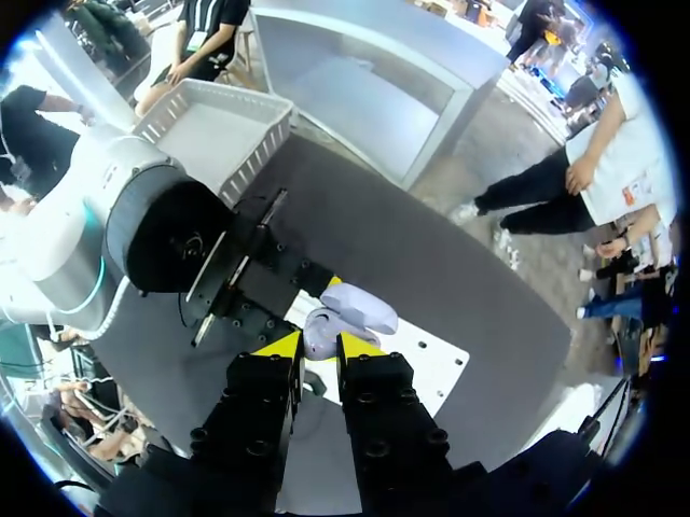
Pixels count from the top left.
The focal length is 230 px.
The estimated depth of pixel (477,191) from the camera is 1.113 m.
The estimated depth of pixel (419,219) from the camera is 0.340 m.
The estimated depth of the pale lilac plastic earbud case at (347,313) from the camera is 0.121 m.
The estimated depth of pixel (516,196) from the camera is 0.760 m.
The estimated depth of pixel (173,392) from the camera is 0.281 m.
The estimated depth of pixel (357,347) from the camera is 0.096 m.
